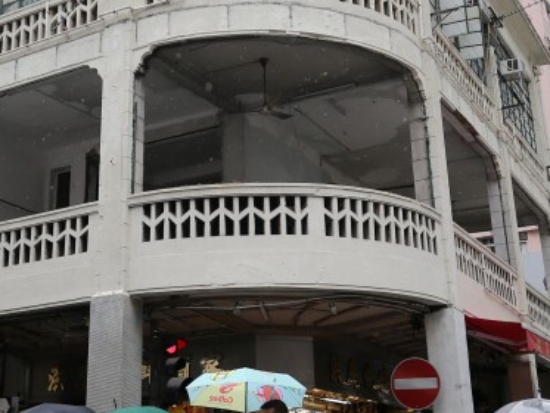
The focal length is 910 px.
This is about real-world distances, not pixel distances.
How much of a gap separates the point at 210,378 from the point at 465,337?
5010 mm

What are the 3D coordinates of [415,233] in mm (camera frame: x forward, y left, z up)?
(13679, -2051, -387)

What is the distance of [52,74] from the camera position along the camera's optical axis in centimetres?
1461

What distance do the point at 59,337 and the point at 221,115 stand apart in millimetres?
4922

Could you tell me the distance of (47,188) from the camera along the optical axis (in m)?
18.1

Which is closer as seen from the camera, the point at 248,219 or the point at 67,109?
the point at 248,219

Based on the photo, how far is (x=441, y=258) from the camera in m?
14.0

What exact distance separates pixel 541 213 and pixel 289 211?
11.6 meters

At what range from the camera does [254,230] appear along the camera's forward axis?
12865 millimetres

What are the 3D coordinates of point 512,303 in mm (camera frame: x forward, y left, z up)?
(17281, -4343, -1753)

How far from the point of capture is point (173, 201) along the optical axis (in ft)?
43.0

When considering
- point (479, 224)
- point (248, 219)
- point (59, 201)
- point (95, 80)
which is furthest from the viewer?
point (479, 224)

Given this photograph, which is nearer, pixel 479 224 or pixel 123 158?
pixel 123 158

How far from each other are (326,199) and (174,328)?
378 cm

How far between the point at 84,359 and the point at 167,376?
562 centimetres

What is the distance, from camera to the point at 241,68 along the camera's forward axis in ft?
49.6

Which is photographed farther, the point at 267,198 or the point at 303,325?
the point at 303,325

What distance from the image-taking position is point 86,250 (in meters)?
13.6

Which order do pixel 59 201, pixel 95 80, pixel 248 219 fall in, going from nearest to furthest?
pixel 248 219, pixel 95 80, pixel 59 201

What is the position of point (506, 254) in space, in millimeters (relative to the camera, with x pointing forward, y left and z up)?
(17618, -4336, -879)

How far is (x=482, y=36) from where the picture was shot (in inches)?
716

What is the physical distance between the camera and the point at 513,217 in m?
18.2

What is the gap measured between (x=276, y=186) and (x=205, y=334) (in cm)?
407
